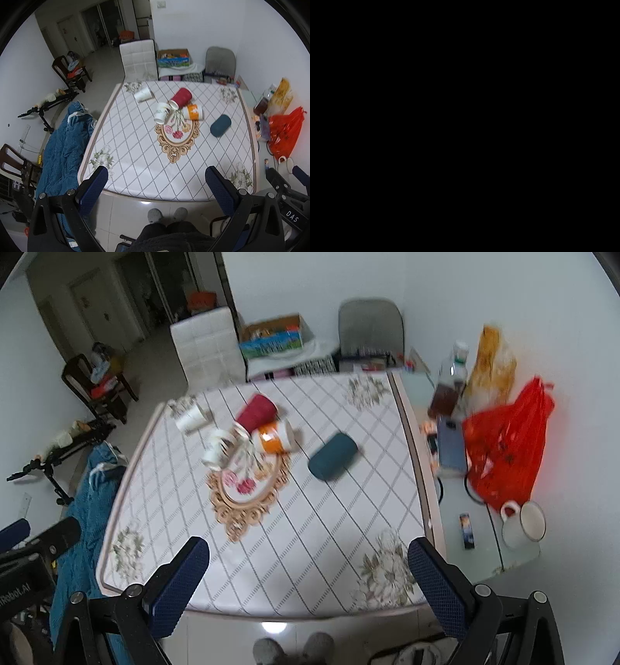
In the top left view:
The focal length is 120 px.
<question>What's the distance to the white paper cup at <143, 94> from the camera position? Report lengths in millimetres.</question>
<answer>643 mm.</answer>
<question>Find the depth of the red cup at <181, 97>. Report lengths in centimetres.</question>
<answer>57.2 cm.</answer>
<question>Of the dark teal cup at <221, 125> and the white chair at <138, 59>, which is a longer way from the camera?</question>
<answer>The white chair.</answer>
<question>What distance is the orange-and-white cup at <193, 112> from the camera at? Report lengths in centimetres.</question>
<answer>50.7 cm.</answer>
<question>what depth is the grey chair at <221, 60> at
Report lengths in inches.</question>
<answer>41.6 in.</answer>
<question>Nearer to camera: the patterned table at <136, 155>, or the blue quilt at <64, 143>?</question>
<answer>The patterned table.</answer>
